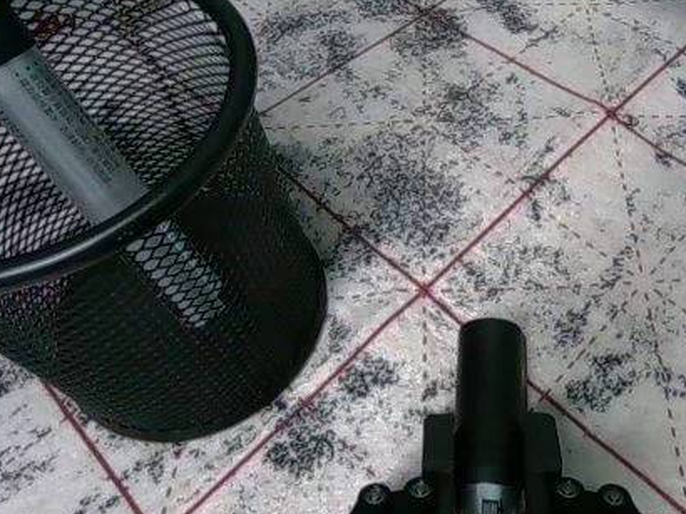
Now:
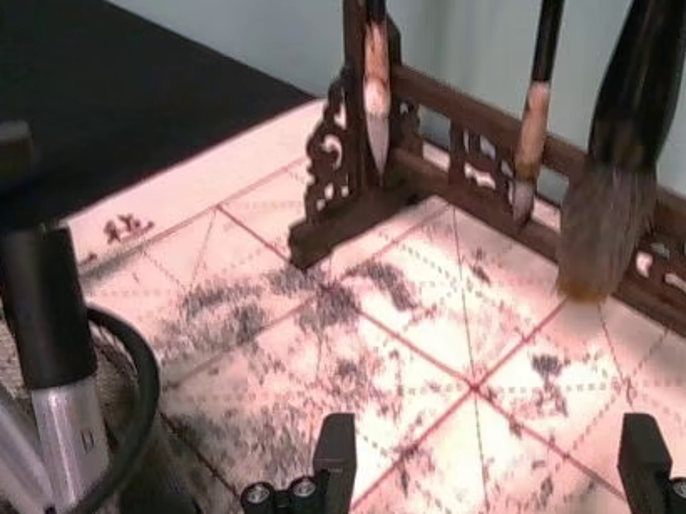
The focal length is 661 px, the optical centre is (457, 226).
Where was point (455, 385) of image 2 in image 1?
[588, 111]
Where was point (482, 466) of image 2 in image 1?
[626, 196]
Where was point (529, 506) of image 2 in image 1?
[685, 239]
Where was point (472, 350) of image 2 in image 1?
[605, 74]
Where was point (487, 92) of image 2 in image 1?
out of view
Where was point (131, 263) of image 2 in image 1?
out of view
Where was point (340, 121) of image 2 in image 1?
out of view
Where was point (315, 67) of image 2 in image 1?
out of view
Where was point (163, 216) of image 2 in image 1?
out of view
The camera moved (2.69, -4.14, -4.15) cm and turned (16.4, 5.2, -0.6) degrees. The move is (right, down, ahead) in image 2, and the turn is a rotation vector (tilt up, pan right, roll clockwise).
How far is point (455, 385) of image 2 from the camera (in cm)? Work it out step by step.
Same point in image 1: (588, 111)
Lens distortion: small
With the camera's turn undone = (588, 111) rotated by (-16.4, -5.2, 0.6) degrees = (526, 303)
Parallax in y = 303 − 385 = -82 px
Pixels from centre = 303 − 226 = 77 px
Depth = (focal length × move down − pixels from centre × move ahead) ÷ parallax = (661 × (-4.14) − 77 × (-4.15)) ÷ (-82) = (-2736.54 − (-319.55)) ÷ (-82) = -2416.99 ÷ (-82) = 29.5 cm
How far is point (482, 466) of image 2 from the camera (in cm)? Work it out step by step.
Same point in image 1: (626, 196)
Lens distortion: small
With the camera's turn undone = (626, 196) rotated by (-16.4, -5.2, 0.6) degrees = (566, 389)
Parallax in x = 566 − 482 = 84 px
Pixels from centre = 566 − 457 = 109 px
Depth = (focal length × move right − pixels from centre × move ahead) ÷ parallax = (661 × 2.69 − 109 × (-4.15)) ÷ 84 = (1778.09 − (-452.35)) ÷ 84 = 2230.44 ÷ 84 = 26.6 cm
